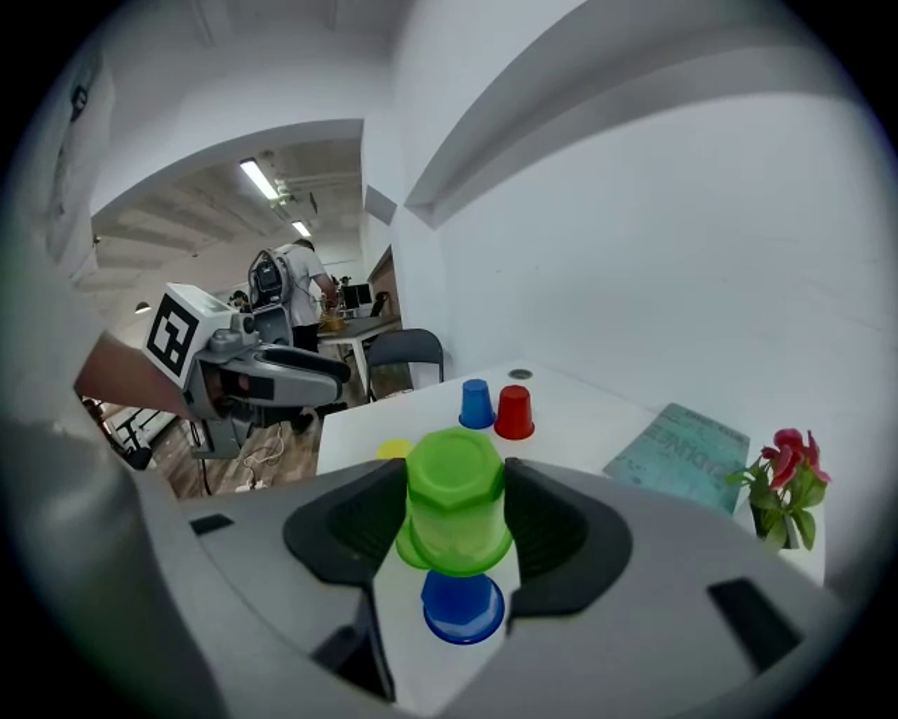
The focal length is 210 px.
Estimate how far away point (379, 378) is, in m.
2.693
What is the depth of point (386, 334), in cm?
119.1
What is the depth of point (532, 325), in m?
0.620
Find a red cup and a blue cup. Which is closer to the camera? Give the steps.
Red cup: at (515, 420), depth ≈ 33.7 cm
Blue cup: at (474, 416), depth ≈ 37.9 cm
Depths: 33.7 < 37.9
Answer: red cup
